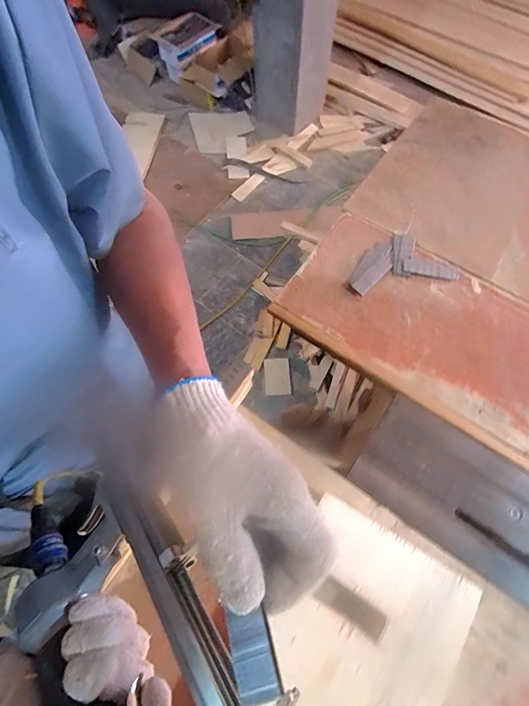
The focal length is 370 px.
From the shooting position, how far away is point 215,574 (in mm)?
202

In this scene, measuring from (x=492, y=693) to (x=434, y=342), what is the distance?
0.436 meters

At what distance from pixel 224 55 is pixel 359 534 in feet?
8.467

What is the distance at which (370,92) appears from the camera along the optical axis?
82.01 inches

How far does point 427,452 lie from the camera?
0.525 meters

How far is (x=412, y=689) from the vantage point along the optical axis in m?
0.382

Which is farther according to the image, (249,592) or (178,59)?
(178,59)

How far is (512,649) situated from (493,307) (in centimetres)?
46.5

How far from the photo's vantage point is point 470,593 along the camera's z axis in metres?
0.415

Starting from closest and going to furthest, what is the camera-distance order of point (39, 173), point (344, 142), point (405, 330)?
point (39, 173)
point (405, 330)
point (344, 142)

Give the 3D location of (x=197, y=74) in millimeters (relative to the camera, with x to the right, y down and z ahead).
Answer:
(-365, -1514, 2008)

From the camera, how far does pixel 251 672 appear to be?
19.4 cm

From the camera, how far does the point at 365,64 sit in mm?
2282

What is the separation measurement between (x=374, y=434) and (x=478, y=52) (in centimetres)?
260.1

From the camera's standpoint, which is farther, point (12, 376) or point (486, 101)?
point (486, 101)

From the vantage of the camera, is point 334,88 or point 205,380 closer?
point 205,380

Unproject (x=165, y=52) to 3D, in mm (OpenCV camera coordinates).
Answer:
(-560, -1707, 2100)

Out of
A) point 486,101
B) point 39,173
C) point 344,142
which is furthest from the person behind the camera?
point 486,101

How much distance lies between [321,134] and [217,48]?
2.708 ft

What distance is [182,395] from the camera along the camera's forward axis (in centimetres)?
24.9

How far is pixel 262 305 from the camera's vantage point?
5.106 ft

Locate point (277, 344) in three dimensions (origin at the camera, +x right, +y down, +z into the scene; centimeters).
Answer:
(5.3, -3.5, 146.7)

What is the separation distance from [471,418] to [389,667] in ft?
1.073
